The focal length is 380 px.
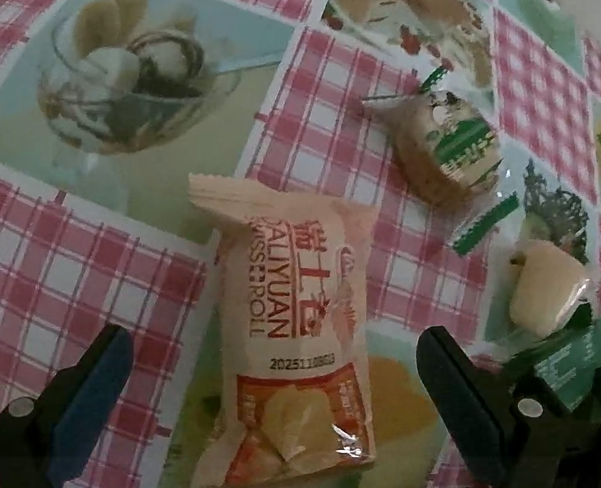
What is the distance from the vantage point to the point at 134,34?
0.134 meters

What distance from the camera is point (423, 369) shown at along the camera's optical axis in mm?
104

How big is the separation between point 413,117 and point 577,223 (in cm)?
15.6

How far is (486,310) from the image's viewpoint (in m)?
0.164

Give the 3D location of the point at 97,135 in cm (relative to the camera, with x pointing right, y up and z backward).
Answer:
(-7.7, 4.1, -12.3)

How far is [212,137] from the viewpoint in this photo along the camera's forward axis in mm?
137

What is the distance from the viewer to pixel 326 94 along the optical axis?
15.7 centimetres

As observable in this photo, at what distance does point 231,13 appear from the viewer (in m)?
0.151

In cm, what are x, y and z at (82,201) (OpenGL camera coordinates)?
(-7.8, 1.5, -11.7)

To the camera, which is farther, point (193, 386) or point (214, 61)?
point (214, 61)

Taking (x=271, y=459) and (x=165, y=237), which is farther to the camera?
(x=165, y=237)

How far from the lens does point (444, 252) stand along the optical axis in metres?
0.161

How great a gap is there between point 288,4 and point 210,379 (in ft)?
0.573

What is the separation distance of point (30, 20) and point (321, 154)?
154 millimetres

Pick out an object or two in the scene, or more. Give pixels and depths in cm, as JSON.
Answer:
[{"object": "orange Swiss roll packet", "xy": [292, 326], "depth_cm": 9.6}]

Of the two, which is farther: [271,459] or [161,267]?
[161,267]

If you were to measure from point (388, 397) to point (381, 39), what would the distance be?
0.173m

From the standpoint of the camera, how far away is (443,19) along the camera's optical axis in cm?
19.7
